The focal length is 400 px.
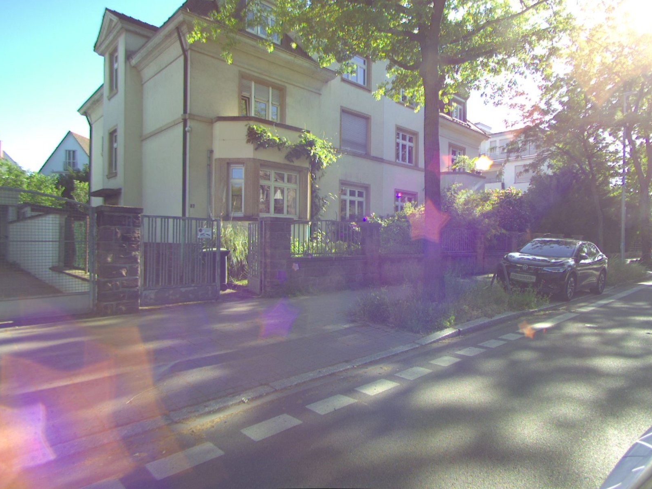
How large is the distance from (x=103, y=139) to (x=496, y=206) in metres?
19.0

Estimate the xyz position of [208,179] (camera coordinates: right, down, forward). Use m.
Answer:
(-3.95, -2.10, 13.48)

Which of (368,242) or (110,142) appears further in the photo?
(110,142)

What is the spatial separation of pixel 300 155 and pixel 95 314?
30.7ft

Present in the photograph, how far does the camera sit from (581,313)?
8.70m

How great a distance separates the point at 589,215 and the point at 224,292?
25.2m

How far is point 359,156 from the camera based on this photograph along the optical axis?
18677 millimetres

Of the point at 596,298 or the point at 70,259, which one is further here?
the point at 596,298

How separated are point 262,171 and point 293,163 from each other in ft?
5.34

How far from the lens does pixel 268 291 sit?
9204 millimetres

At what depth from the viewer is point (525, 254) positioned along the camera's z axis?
449 inches

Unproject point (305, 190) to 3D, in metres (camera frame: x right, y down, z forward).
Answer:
(-0.77, -1.92, 14.84)

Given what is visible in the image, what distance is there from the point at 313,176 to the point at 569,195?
1950 centimetres

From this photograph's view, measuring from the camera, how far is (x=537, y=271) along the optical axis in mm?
10929

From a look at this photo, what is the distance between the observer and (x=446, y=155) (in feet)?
77.9

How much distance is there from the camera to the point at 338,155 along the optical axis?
58.2 ft

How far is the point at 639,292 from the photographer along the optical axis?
484 inches

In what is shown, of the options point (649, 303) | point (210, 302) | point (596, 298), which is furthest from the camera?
point (596, 298)

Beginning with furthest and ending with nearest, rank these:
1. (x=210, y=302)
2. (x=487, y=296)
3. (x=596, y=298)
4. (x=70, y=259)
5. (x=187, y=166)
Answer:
(x=187, y=166), (x=596, y=298), (x=70, y=259), (x=487, y=296), (x=210, y=302)

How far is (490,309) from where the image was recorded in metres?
8.02

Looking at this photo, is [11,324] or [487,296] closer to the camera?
[11,324]

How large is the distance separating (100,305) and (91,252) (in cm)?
90

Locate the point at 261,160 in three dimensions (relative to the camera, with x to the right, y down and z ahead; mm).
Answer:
(-2172, -2697, 13432)
